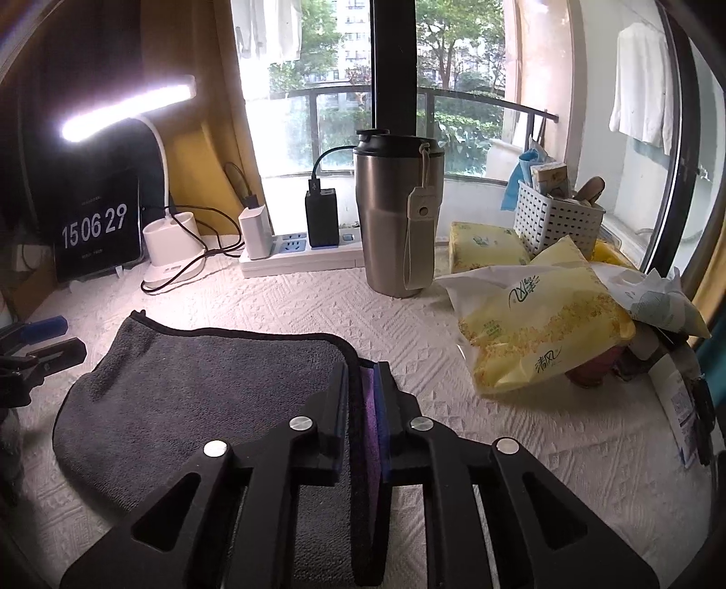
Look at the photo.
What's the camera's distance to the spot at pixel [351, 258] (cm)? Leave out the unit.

34.9

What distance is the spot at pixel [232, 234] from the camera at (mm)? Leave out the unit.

415

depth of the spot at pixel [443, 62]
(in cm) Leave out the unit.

155.6

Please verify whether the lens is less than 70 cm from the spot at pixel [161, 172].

yes

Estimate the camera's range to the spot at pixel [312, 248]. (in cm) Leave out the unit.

34.7

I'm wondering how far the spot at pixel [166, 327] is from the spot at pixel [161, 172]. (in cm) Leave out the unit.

30.2

